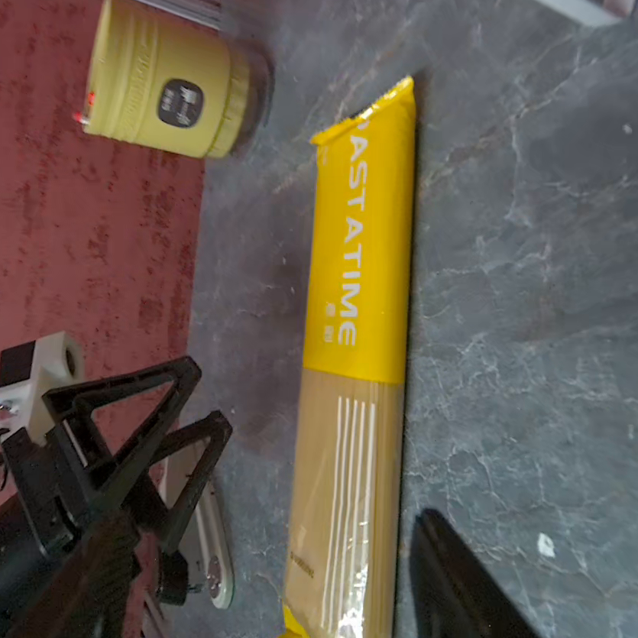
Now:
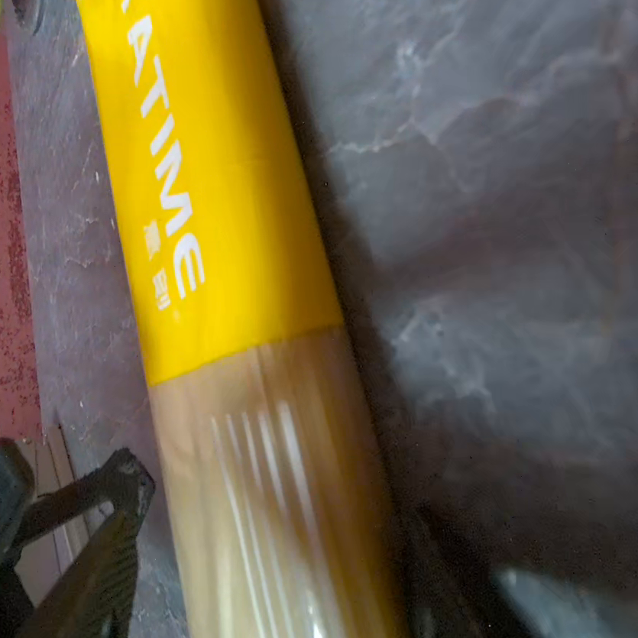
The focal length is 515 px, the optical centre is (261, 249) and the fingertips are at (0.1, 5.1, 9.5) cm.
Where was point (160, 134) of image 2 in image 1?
[350, 273]
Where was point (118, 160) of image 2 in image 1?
[318, 269]
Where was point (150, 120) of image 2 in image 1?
[347, 263]
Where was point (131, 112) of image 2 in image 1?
[335, 253]
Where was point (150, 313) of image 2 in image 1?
[318, 340]
